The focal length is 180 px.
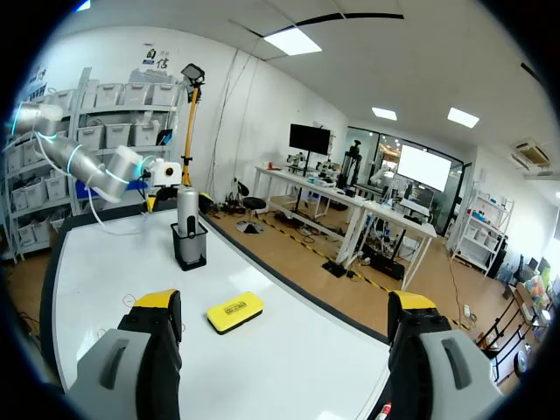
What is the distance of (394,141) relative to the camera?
15.341 ft

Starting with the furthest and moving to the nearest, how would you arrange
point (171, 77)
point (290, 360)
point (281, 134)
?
point (281, 134) > point (171, 77) > point (290, 360)

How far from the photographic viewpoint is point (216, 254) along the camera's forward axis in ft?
1.60

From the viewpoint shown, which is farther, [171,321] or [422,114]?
[422,114]

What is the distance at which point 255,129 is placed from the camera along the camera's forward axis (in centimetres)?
288.9

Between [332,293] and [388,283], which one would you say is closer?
[332,293]

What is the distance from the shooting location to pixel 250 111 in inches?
105.48

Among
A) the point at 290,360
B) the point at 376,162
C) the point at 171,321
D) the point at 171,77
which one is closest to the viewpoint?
the point at 171,321

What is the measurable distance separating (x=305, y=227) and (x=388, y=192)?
136.4 centimetres

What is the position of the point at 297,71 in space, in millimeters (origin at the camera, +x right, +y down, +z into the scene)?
(229, -2640, 2655)

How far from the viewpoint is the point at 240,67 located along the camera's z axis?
2149 millimetres

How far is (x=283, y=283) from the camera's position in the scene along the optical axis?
0.43 meters

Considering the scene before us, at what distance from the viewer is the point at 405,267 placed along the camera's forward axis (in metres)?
2.06

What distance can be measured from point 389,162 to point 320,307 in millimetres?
5811

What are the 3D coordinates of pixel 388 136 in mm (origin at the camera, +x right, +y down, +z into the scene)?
(3265, -2421, 4746)

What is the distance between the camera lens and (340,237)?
7.459 ft

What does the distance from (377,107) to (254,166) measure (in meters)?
3.20

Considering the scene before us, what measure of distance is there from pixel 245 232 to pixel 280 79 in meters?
2.85

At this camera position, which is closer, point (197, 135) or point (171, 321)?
point (171, 321)

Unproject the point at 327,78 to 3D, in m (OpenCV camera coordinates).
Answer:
(0.803, -2.538, 2.694)

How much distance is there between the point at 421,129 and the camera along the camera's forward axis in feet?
11.29

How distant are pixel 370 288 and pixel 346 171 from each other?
9.536ft

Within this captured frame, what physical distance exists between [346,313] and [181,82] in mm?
2809
